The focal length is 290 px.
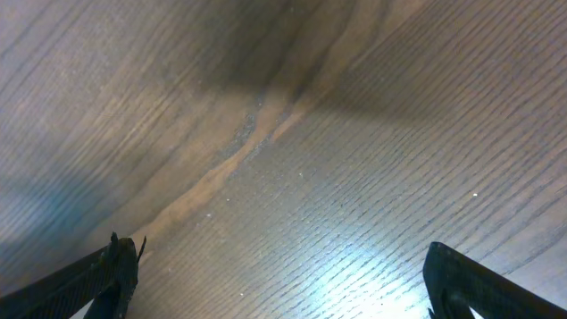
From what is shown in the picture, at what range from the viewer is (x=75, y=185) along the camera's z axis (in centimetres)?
25.5

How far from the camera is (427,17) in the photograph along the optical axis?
184 mm

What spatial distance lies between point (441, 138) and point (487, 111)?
0.03 metres

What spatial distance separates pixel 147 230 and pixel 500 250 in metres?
0.26

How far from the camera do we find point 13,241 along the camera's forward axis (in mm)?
276

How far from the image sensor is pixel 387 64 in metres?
0.19

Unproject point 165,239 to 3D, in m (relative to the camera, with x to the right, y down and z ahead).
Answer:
(-0.098, 0.066, 0.239)

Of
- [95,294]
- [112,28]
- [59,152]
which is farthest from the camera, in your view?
[59,152]

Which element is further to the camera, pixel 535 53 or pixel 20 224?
pixel 20 224

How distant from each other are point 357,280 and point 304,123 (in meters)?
0.12

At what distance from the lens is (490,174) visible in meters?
0.18

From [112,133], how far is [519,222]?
0.30 meters

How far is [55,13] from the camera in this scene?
0.25 meters

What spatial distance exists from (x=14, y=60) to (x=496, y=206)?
0.41 metres

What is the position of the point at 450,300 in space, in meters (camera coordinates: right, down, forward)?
(0.048, 0.041, 0.084)

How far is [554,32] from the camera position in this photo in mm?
170

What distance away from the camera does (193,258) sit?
0.769ft

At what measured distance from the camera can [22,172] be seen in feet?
0.88

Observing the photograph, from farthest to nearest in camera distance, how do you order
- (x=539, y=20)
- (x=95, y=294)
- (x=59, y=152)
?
(x=59, y=152), (x=539, y=20), (x=95, y=294)

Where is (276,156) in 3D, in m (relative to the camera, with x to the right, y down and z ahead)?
(-0.005, -0.002, 0.212)

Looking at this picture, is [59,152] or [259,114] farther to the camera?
[59,152]

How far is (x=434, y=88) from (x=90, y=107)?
26.9 centimetres

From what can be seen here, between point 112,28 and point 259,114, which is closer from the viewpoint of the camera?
point 259,114
